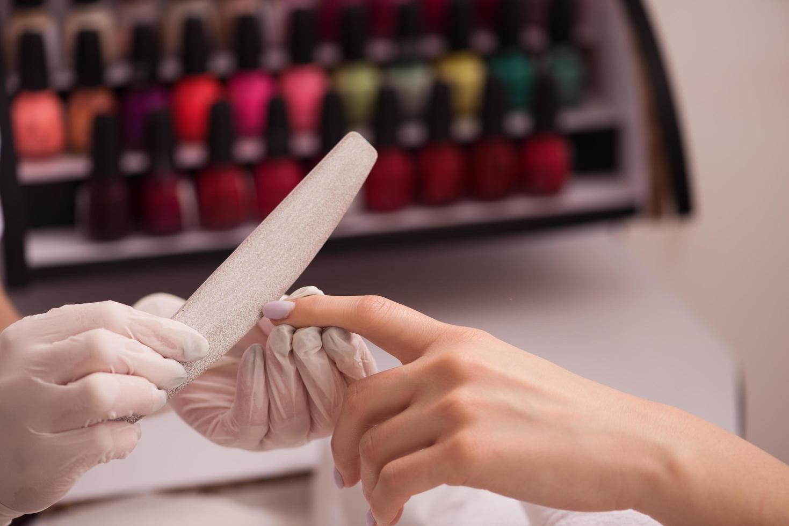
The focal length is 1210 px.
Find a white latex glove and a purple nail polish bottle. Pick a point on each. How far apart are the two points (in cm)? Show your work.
White latex glove: pixel (270, 381), depth ≈ 52.9 cm
Purple nail polish bottle: pixel (142, 87), depth ≈ 81.4 cm
Difference in the image plane ≈ 20.6 cm
Depth difference = 81.4 - 52.9 = 28.5 cm
Total distance = sqrt(difference in the image plane^2 + depth difference^2) = sqrt(20.6^2 + 28.5^2) = 35.2 cm
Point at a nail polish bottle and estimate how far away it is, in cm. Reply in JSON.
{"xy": [222, 176], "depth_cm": 81.0}
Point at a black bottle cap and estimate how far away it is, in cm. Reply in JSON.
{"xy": [221, 133], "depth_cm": 79.8}
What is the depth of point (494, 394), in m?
0.50
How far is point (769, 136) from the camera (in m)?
0.95
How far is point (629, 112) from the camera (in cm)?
86.0
